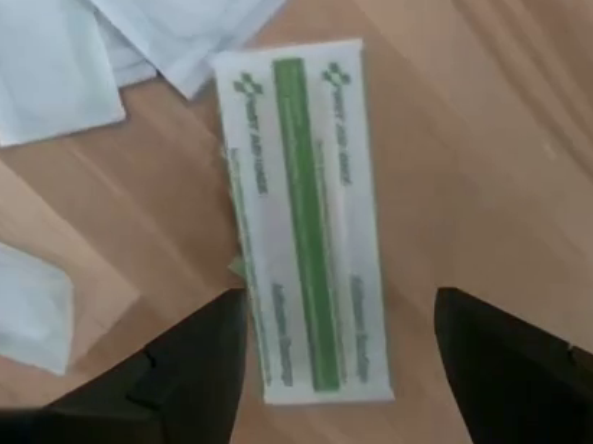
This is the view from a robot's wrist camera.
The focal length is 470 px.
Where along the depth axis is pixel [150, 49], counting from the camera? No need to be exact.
About 11 cm
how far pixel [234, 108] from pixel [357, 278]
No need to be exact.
About 5 cm
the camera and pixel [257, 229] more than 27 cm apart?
No
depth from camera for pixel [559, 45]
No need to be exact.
About 11 cm
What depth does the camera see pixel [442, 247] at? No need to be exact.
About 12 cm
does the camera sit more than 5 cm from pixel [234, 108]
Yes
